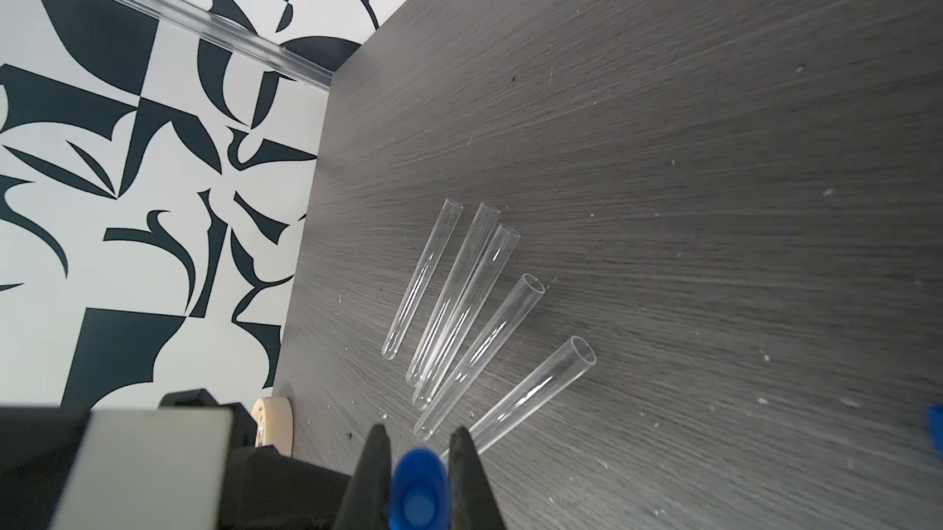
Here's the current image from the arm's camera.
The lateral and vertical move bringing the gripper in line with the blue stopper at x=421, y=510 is 0.003 m to the left and 0.000 m down.
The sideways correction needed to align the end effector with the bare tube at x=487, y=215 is 0.036 m to the right.
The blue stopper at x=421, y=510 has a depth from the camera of 0.082 m.
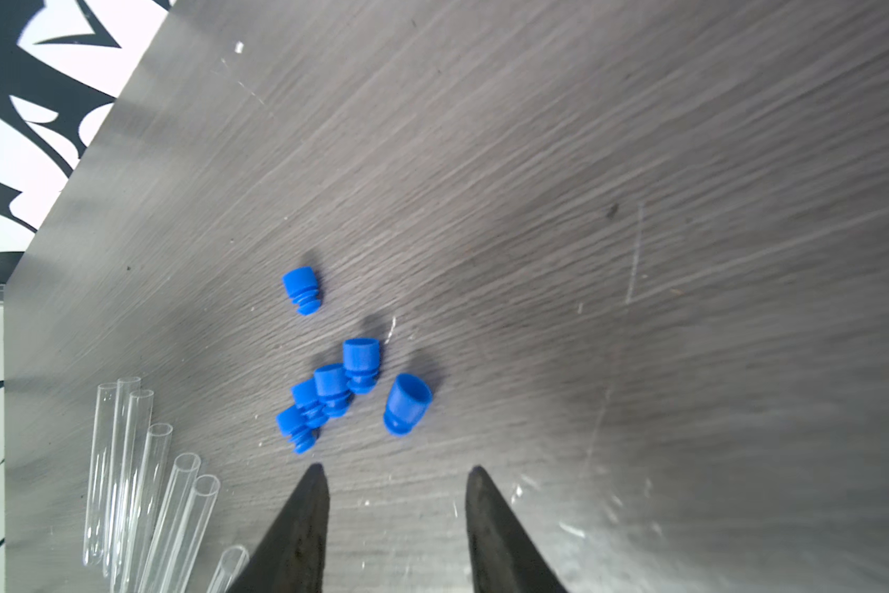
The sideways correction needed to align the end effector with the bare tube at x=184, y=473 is 0.156 m to the left.
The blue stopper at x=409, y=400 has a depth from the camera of 0.134 m.
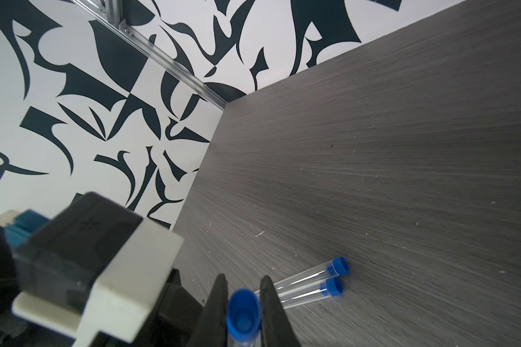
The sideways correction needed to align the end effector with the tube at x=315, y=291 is 0.072 m to the right.
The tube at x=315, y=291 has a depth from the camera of 0.227 m.
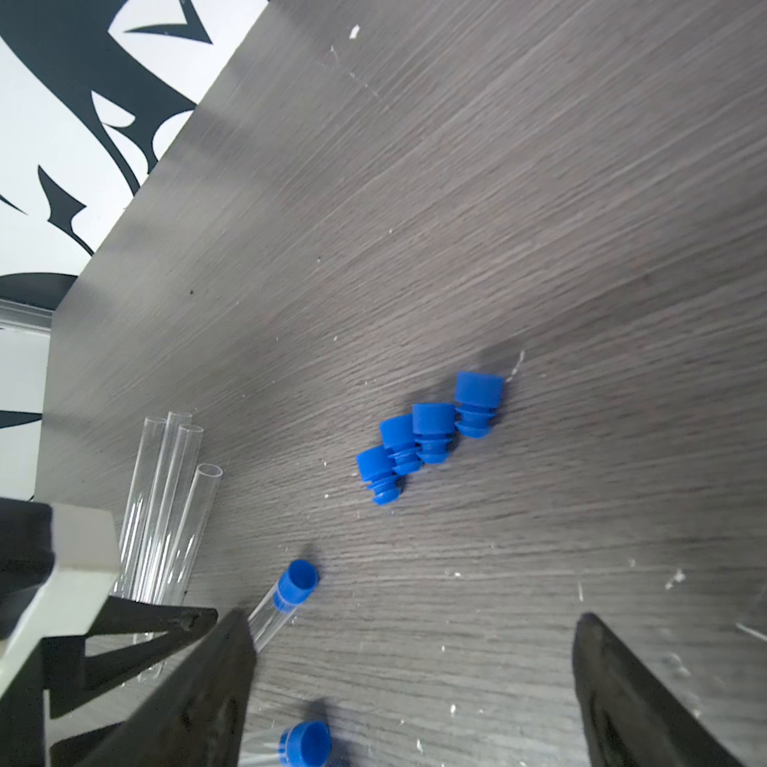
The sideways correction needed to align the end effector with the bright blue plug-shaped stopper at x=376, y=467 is 0.021 m to the left.
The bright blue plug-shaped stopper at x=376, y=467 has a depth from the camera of 0.170 m.
